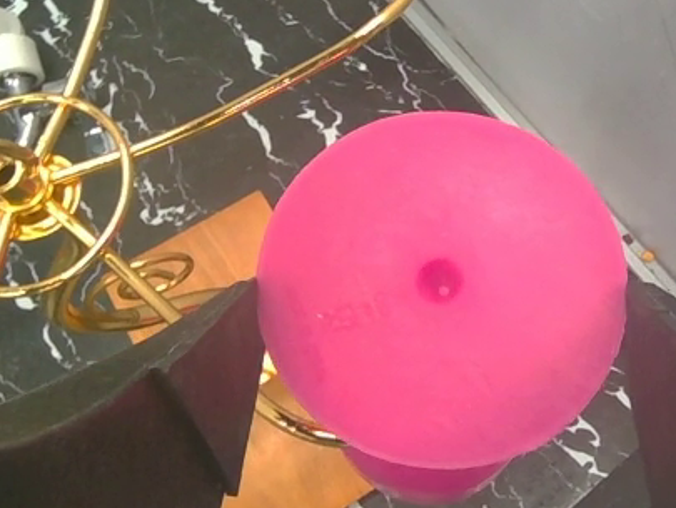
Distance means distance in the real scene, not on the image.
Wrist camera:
How far is the spot at [406, 179] from the spot at [451, 214]? Reply in plain English.

Straight-line distance, the spot at [406, 179] to the spot at [451, 214]: 1.1 cm.

Depth comparison between the spot at [164, 411] and the spot at [384, 500]: which is farther? Answer in a sentence.

Depth comparison of the spot at [164, 411] and the spot at [384, 500]: the farther is the spot at [384, 500].

Guess how far the spot at [451, 214] is from the lens. Answer in a sentence.

The distance from the camera to the spot at [451, 214] is 13.9 cm.

How far away does the spot at [406, 179] sit from the point where this was shot? Answer in a sentence.

The distance from the camera to the spot at [406, 179] is 14.1 cm.

Between the spot at [384, 500] and the spot at [212, 249], what's the distance? Answer in a sentence.

The straight-line distance between the spot at [384, 500] and the spot at [212, 249] is 20.0 cm.

I need to know: is the spot at [212, 249] over 130 cm from the camera? Write 1 for yes and 0 for no.

0

